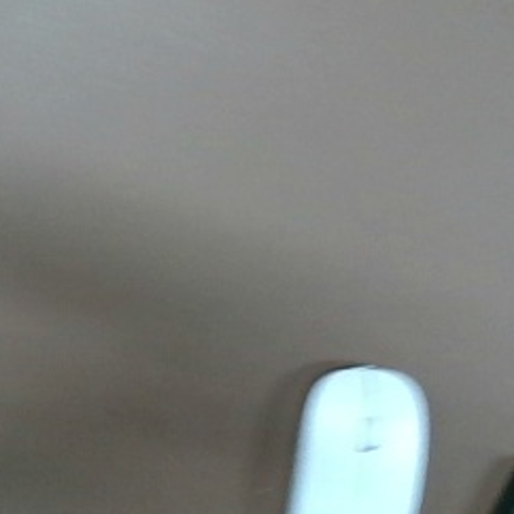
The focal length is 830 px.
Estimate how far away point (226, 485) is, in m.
0.393
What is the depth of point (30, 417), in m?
0.370
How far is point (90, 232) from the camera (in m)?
0.357
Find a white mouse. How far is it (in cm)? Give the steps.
Location: (357, 478)
Opposite edges: (293, 469), (421, 490)
Span in pixels = sqrt((421 - 293)^2 + (490 - 469)^2) = 130 px
Physical span ≈ 6.4 cm
Distance = focal length * physical span / span in pixels = 830 * 6.4 / 130 = 40.9 cm
